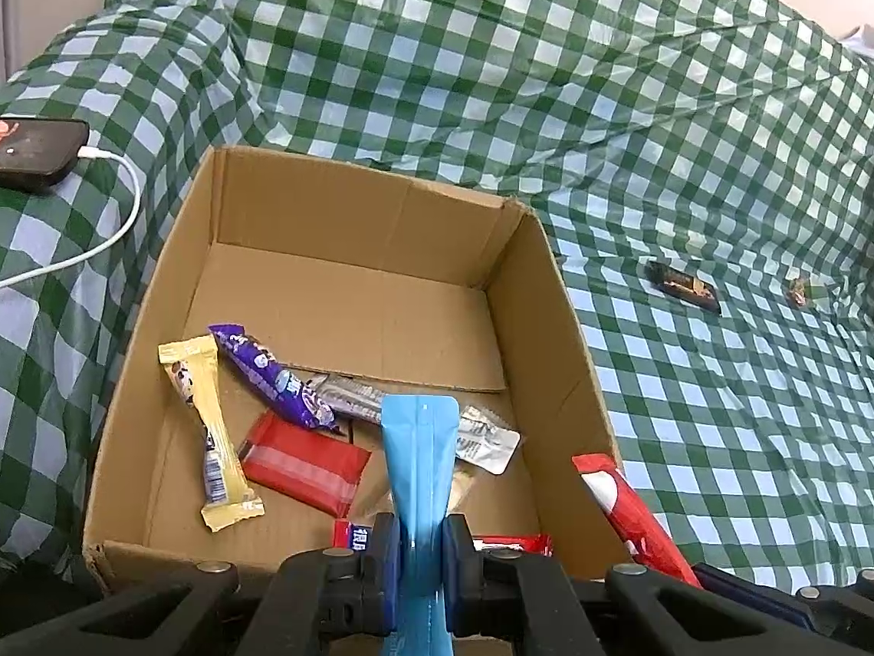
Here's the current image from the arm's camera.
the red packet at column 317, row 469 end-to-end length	8.1 cm
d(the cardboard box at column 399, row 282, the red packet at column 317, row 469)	22.6 cm
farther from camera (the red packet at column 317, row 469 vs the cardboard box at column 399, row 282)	the cardboard box
